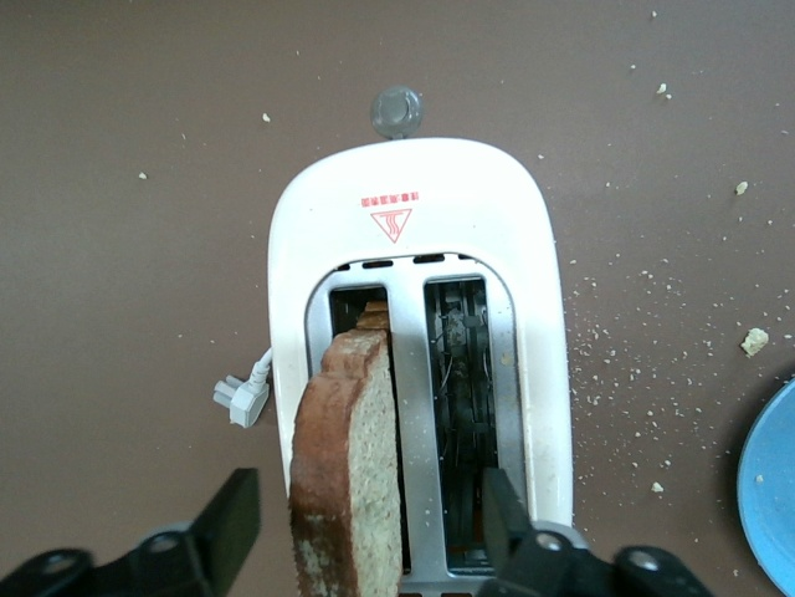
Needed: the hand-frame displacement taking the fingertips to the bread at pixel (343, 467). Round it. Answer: left 0.01 m; up 0.02 m; back 0.02 m
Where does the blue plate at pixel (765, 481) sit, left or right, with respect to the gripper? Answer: right
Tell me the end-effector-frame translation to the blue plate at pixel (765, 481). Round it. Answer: right 0.26 m; down 0.07 m; forward 0.16 m
